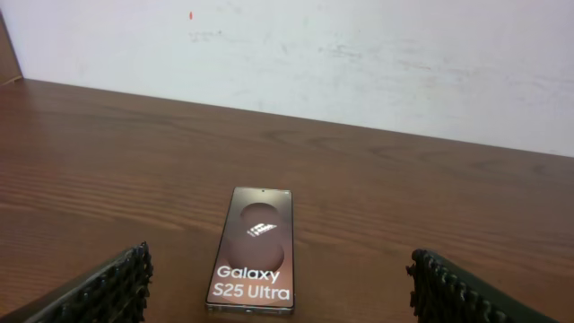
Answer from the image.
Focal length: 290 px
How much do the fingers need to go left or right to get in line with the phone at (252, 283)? left 3.2 centimetres
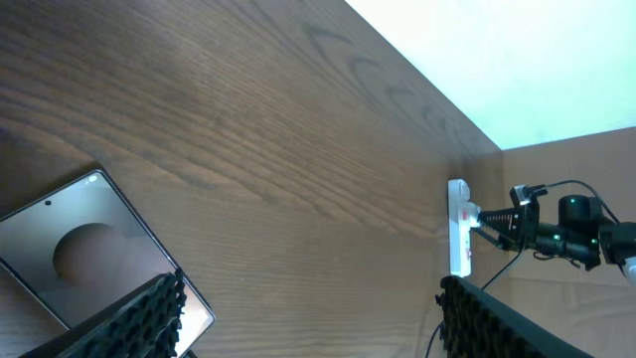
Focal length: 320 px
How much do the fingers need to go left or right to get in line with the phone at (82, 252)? left 16.8 centimetres
